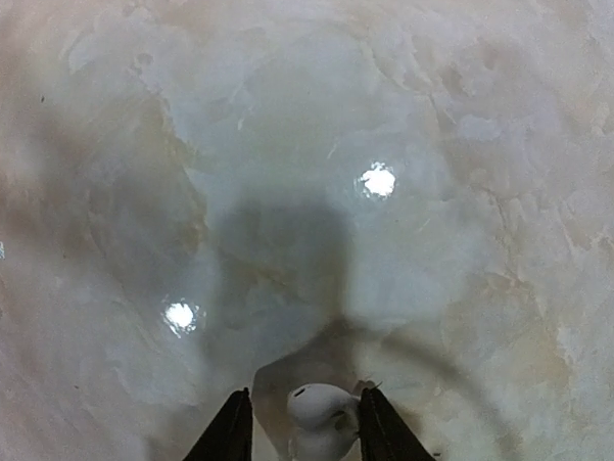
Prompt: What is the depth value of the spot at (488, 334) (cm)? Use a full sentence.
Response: In this image, the depth of the spot at (488, 334) is roughly 9.4 centimeters.

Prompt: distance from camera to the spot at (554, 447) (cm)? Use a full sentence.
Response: The scene depth at the spot at (554, 447) is 9.3 centimeters.

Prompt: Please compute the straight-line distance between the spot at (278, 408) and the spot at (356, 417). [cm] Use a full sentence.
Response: The spot at (278, 408) and the spot at (356, 417) are 2.5 centimeters apart.

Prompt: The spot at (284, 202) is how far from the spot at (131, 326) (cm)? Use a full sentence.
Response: Measured in 3D, the distance from the spot at (131, 326) to the spot at (284, 202) is 6.5 centimeters.

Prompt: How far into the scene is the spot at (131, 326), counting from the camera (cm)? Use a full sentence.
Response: The spot at (131, 326) appears at a camera distance of 10.2 centimeters.

